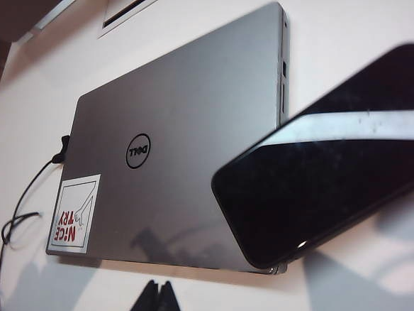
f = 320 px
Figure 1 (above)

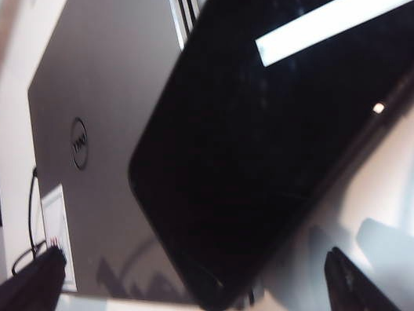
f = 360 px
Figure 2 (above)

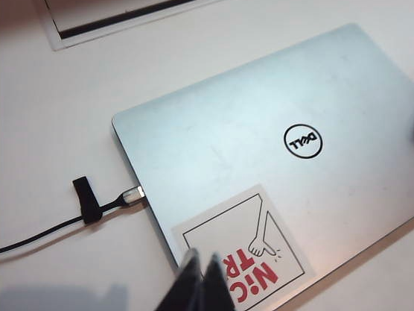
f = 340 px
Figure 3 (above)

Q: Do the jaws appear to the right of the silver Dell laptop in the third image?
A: no
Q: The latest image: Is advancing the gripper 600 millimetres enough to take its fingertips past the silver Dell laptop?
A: yes
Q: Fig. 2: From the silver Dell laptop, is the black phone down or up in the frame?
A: down
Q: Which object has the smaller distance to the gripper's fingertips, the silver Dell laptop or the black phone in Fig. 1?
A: black phone
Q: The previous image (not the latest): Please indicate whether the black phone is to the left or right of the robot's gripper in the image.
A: right
